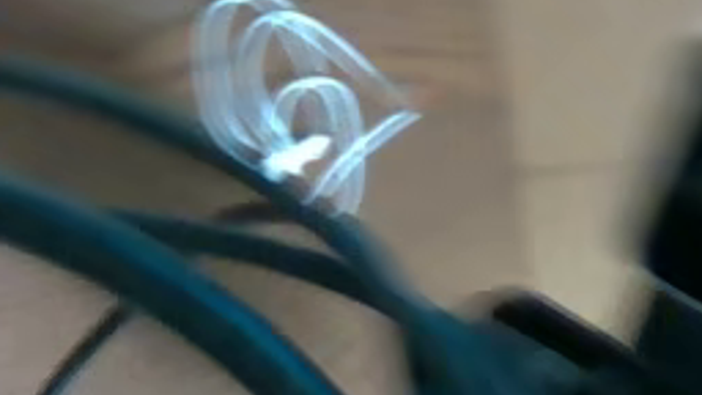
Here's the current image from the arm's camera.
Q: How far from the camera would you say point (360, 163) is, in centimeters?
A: That's 61.7 cm.
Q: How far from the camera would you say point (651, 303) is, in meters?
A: That's 0.146 m.
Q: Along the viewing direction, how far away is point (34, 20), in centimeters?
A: That's 41.0 cm.
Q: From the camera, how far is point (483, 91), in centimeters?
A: Somewhere near 83.7 cm.
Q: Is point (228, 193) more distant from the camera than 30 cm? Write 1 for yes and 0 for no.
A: 1
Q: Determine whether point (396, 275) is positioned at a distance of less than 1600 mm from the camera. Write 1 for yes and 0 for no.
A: 1
